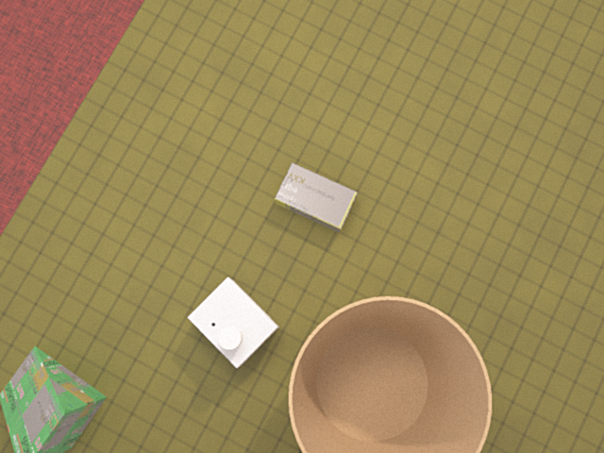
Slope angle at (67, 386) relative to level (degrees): 90°
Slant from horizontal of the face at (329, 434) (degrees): 76°
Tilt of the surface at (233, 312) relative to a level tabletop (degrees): 0°
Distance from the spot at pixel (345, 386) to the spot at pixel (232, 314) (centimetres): 13 cm
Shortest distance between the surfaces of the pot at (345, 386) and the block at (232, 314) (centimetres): 4 cm
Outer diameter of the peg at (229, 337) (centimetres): 2 cm
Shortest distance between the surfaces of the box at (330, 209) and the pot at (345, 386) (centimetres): 9 cm
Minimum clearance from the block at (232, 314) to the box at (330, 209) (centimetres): 9 cm
